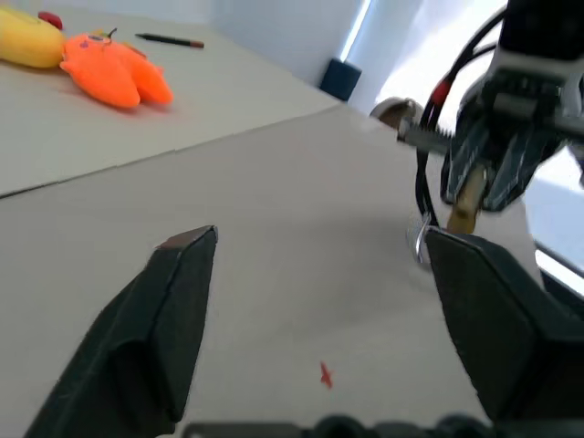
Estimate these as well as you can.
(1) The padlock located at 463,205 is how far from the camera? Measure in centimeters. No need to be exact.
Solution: The camera is 14 centimeters from the padlock located at 463,205.
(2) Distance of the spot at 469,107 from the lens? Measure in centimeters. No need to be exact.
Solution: Approximately 19 centimeters.
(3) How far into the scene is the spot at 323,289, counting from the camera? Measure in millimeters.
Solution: 257 millimeters or so.
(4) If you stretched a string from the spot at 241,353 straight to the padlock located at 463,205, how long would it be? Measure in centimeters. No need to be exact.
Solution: approx 13 centimeters
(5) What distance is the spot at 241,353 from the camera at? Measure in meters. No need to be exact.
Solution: 0.19 meters or so.
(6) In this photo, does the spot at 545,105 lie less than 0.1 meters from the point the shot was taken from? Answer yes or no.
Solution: no
